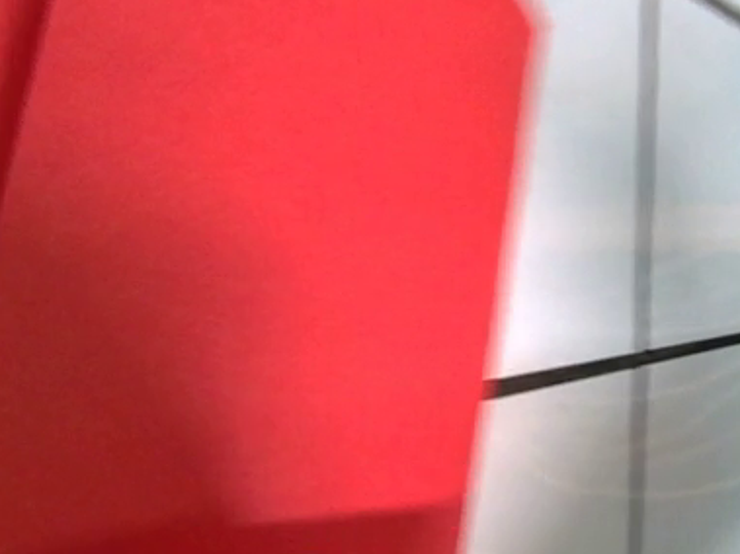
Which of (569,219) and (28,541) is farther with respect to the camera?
(569,219)

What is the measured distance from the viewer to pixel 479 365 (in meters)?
0.143

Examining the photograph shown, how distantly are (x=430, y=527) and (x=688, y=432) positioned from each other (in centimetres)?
12.5

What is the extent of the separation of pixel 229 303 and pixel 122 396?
20 mm

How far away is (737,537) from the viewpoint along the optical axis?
10.31 inches

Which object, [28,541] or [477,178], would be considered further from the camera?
[477,178]

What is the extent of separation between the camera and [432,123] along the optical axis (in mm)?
132

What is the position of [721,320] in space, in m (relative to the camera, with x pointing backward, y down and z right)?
(-0.245, 0.014, 0.108)

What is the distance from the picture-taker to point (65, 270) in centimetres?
8.6

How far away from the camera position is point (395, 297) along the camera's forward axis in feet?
0.415

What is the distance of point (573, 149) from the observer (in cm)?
17.4

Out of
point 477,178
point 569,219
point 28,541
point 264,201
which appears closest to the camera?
point 28,541

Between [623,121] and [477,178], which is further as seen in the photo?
[623,121]

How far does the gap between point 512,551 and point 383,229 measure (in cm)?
7.9

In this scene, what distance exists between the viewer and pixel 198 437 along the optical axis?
99mm

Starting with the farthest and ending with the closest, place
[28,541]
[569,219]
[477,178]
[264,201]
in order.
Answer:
[569,219], [477,178], [264,201], [28,541]

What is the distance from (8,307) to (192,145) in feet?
0.102

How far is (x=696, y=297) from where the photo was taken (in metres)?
0.228

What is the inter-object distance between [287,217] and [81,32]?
37mm

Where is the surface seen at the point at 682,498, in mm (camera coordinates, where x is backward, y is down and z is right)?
(-225, 64, 90)

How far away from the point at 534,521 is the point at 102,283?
0.373 feet

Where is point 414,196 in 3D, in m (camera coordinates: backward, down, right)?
(-0.129, -0.013, 0.007)

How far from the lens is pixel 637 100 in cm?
19.6
